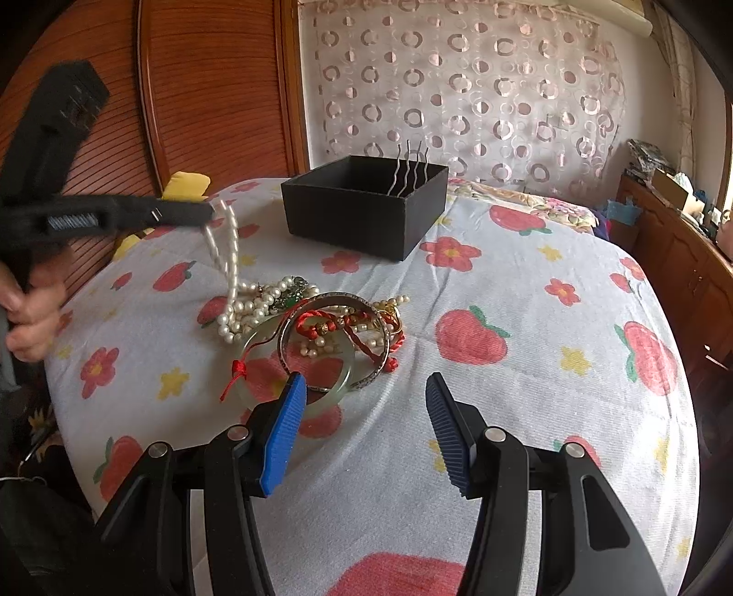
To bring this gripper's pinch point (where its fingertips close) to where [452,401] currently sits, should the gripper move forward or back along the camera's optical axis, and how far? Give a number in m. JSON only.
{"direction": "back", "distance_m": 0.037}

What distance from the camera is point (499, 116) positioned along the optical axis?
1409 millimetres

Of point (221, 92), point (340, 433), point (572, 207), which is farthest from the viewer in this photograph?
point (572, 207)

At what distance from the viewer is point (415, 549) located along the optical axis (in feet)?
0.276

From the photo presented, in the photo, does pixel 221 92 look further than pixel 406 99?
No

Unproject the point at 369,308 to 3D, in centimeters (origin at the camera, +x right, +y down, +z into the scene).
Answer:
(0.3, 0.0, 16.1)

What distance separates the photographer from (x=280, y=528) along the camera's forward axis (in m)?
0.092

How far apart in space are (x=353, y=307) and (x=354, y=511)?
0.110 meters

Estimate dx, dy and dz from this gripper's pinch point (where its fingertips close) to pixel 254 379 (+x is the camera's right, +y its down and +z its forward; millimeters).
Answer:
(-65, 5, 23)

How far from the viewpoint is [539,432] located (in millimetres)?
117

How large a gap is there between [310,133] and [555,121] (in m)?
1.888

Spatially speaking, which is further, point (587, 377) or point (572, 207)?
point (572, 207)

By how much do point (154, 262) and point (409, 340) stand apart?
12.14 inches

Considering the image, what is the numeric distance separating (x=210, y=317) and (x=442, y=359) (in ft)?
0.550

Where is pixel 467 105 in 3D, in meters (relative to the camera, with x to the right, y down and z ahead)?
(0.691, -1.375, 1.446)

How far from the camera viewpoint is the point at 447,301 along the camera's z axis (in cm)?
19.5

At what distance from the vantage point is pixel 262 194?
393 millimetres

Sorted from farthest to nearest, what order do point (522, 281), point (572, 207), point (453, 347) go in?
point (572, 207) → point (522, 281) → point (453, 347)

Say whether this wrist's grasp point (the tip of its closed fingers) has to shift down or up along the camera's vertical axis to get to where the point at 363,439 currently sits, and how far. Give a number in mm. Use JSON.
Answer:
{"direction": "down", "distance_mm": 26}

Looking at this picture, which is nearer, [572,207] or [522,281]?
[522,281]

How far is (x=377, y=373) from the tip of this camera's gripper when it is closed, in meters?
0.021

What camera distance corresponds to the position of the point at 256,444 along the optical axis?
7.3cm

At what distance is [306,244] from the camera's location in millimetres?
263

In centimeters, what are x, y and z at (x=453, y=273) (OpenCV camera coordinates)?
(7.2, -2.9, 22.0)

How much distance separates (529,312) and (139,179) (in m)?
1.018

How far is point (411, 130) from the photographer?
1731mm

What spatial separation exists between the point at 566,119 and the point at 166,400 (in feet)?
7.294
